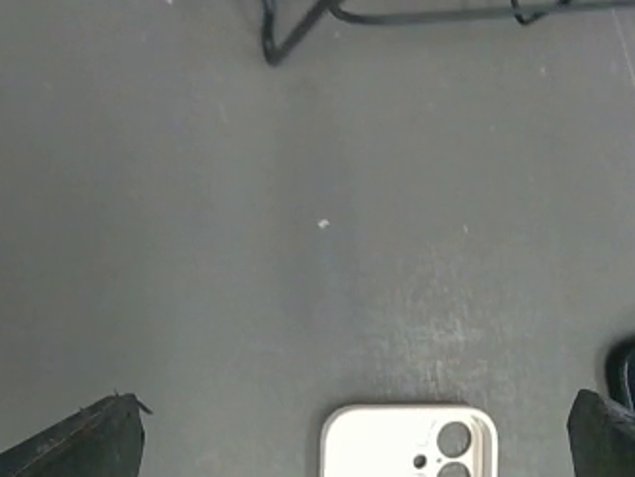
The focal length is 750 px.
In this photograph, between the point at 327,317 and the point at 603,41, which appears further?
the point at 603,41

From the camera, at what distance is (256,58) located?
0.312 metres

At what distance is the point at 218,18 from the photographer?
30.9cm

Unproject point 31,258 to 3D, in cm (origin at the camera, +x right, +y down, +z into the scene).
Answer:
(-10.8, 0.8, 28.6)

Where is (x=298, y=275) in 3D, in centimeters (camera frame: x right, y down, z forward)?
(-0.8, 1.6, 30.7)

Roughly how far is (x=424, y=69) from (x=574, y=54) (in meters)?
0.074

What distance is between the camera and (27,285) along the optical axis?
28.4 cm

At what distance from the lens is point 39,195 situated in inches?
11.35

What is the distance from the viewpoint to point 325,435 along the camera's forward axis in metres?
0.301

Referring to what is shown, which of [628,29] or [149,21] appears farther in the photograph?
[628,29]

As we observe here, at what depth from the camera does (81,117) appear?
294 millimetres

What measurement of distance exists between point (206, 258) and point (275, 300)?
1.27 inches

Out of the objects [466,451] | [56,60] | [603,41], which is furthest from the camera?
[603,41]

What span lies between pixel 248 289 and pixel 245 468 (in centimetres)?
7.3

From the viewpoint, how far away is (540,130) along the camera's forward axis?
0.337m

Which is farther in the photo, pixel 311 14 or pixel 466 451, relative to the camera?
pixel 466 451

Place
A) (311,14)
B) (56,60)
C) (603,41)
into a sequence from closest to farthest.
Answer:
(311,14), (56,60), (603,41)

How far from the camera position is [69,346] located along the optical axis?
285 millimetres

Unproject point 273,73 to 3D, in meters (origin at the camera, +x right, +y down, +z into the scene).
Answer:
(-0.018, -0.066, 0.313)

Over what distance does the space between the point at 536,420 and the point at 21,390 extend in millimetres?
216

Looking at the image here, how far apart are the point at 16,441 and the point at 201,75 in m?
0.159

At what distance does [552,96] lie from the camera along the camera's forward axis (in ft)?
1.113

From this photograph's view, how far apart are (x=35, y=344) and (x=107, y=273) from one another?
0.038m
